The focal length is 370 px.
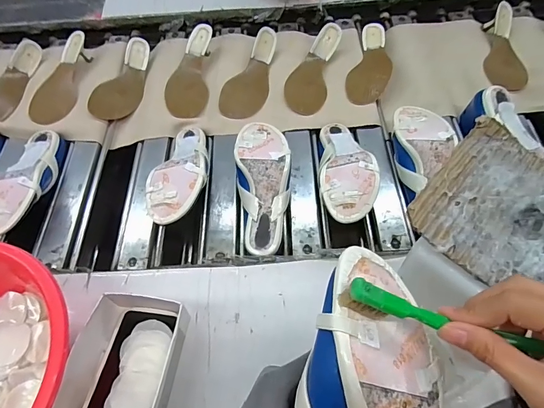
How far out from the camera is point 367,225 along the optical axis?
1.914ft

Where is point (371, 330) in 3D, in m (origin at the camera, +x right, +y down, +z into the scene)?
(0.064, 0.081, 0.238)

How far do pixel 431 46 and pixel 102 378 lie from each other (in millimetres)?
855

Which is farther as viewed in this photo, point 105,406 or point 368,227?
point 368,227

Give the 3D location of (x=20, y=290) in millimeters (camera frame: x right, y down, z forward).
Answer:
(-331, 113, 488)

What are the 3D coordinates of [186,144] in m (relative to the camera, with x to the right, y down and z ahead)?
(-0.147, -0.103, 0.645)

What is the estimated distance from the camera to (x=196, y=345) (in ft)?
1.513

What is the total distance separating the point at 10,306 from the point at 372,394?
0.469 m

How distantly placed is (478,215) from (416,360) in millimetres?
172

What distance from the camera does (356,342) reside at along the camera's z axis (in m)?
0.229

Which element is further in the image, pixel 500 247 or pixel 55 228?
pixel 55 228

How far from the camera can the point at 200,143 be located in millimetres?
654

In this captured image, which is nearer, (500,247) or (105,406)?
(500,247)

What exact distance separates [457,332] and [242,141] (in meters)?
0.448

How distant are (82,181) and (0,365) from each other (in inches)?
12.42

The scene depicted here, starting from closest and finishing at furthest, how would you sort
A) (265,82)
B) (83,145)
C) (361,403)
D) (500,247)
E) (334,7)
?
(361,403) < (500,247) < (83,145) < (265,82) < (334,7)

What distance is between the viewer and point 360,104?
0.719m

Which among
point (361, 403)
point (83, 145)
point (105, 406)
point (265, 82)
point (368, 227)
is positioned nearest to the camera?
point (361, 403)

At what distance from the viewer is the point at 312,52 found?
786 millimetres

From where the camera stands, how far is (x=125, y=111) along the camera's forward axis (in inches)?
29.81

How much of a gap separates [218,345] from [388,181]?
15.20 inches

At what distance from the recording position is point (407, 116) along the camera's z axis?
0.624 m

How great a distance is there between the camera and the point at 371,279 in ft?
0.864
